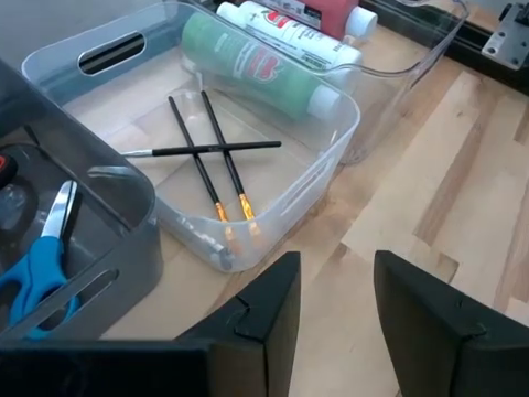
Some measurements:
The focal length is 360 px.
What three-part shift, in the hand's frame, reaches the green tube located at (250, 66)?
Answer: 6.1 cm left, 6.1 cm up and 23.8 cm forward in the hand's frame.
Distance of the grey bin located at (18, 222) from the gripper fingertips?
Answer: About 25.9 cm.
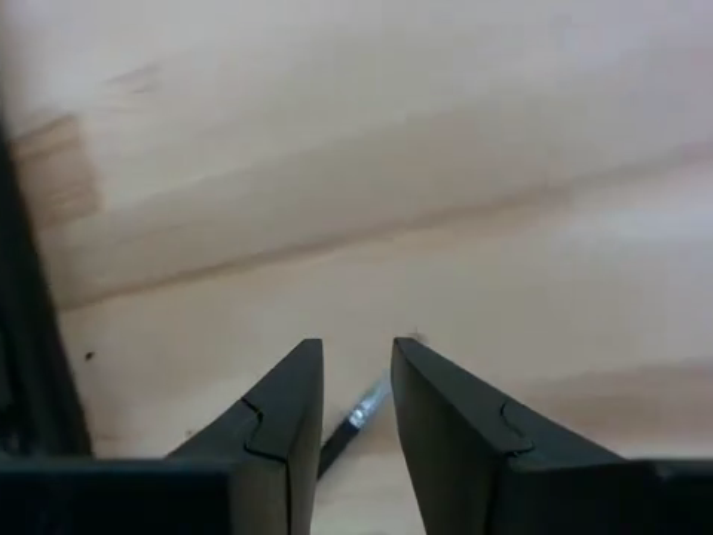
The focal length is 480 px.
Distance of the thin brush located at (354, 421) from the gripper fingertips?
Answer: About 5.9 cm.
